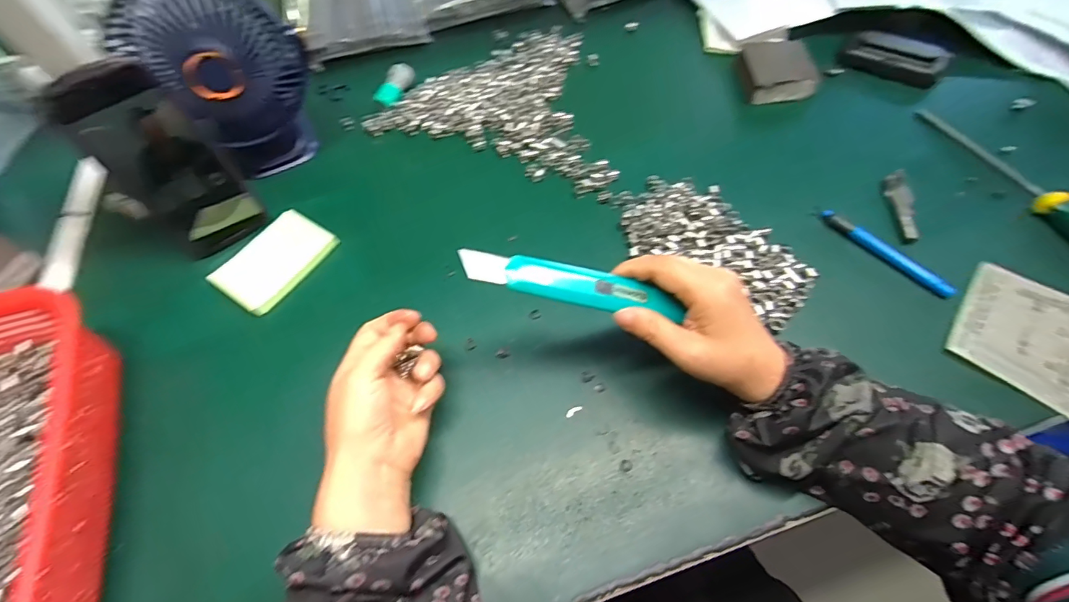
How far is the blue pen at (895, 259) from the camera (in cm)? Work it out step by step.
Edge pixels: (821, 212), (953, 295)
Actual size across the line of sight ≈ 13.5 cm
Apparent size = √((953 − 821)² + (295 − 212)²) = 156 px
Focal length ≈ 460 px
Depth = focal length × actual size ÷ apparent size = 460 × 13.5 ÷ 156 = 39.8 cm
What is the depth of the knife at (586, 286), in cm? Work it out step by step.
Edge pixels: (460, 261), (686, 310)
Actual size across the line of sight ≈ 15.0 cm
Apparent size = √((686 − 460)² + (310 − 261)²) = 231 px
Depth = focal length × actual size ÷ apparent size = 460 × 15.0 ÷ 231 = 29.9 cm
